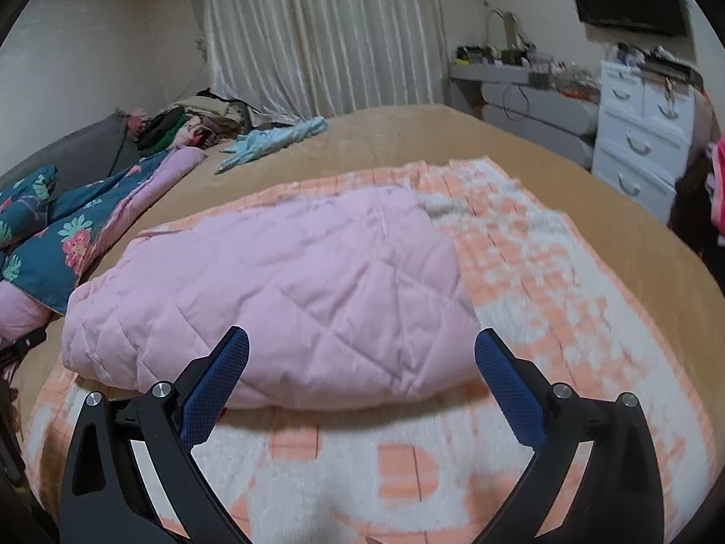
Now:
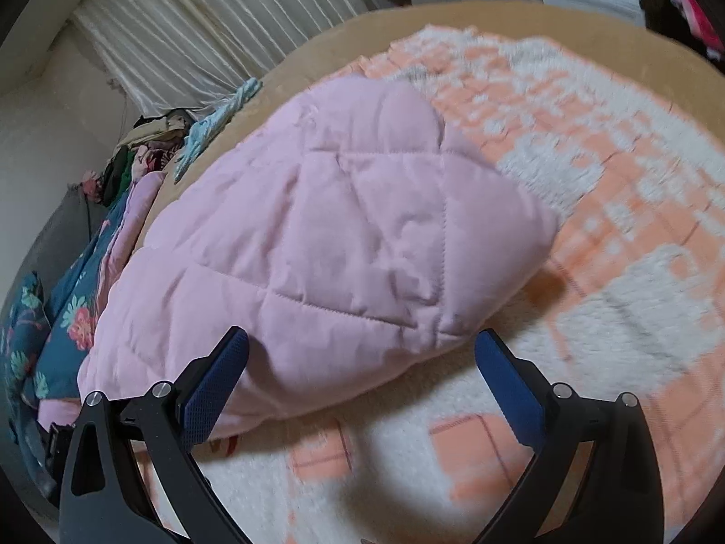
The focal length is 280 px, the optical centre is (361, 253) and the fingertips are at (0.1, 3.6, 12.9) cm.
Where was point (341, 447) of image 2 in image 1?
[314, 441]
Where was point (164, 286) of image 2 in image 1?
[240, 290]
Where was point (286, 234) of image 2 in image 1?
[350, 303]
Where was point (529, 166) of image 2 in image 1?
[500, 315]
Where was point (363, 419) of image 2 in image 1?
[337, 428]
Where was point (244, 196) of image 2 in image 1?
[326, 264]
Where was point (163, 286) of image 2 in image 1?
[239, 289]
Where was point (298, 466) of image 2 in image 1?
[274, 446]
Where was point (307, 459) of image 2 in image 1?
[284, 443]
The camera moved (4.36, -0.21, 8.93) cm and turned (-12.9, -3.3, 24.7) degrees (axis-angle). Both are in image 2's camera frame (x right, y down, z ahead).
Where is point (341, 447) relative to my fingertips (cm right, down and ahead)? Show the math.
Same point in image 1: (314, 441)
Lens distortion: too large to triangulate
Depth ≈ 13.5 cm
Right of the camera ≈ -1.2 cm
Down from the camera ≈ 11.3 cm
From the fingertips = (right, down, depth) − fingertips = (-1.2, 11.3, 13.5) − (0.1, 3.6, 12.9) = (-1.3, 7.7, 0.6) cm
Between the fingers? no
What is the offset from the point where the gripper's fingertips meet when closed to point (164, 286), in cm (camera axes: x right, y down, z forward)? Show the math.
Same point in image 1: (240, 290)
Lens distortion: too large to triangulate
Depth ≈ 13.4 cm
Right of the camera ≈ -11.7 cm
Down from the camera ≈ 2.0 cm
From the fingertips = (right, down, depth) − fingertips = (-11.7, 2.0, 13.4) − (0.1, 3.6, 12.9) = (-11.8, -1.6, 0.5) cm
Between the fingers? no
